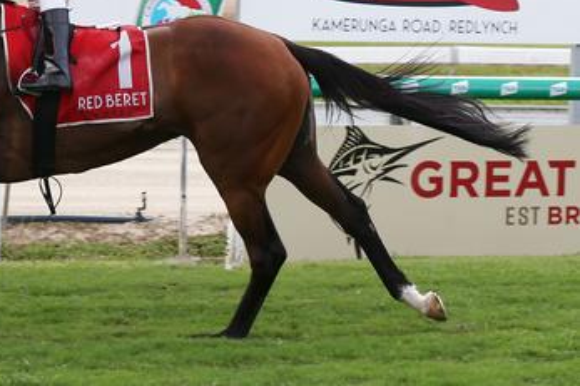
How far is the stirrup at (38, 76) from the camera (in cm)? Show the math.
Endpoints: (16, 82), (72, 74)
Physical span ≈ 19.5 cm
Span in pixels = √((72 - 16)² + (82 - 74)²) = 57 px
Focal length ≈ 3330 px
Depth = focal length · physical span / span in pixels = 3330 · 19.5 / 57 = 1139.2 cm
